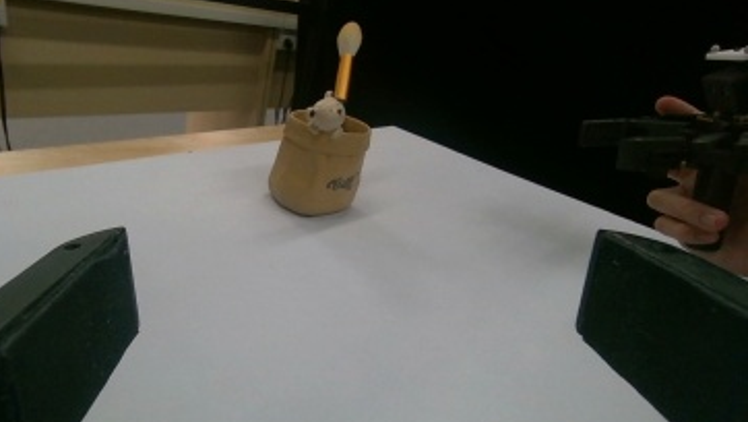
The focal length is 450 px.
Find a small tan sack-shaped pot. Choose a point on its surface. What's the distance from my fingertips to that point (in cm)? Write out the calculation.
Where the fingertips would meet: at (350, 246), depth ≈ 11.2 cm
Small tan sack-shaped pot: at (317, 166), depth ≈ 37.9 cm
Forward = object depth - fingertip depth = 37.9 - 11.2 = 26.7 cm
Right of the fingertips ≈ -0.4 cm
Down from the fingertips ≈ -6.2 cm
Total distance = √(forward² + right² + down²) = √(26.7² + (-0.4)² + (-6.2)²) = 27.4 cm
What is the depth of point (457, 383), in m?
0.256
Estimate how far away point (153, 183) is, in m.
0.401
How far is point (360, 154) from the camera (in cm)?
39.9
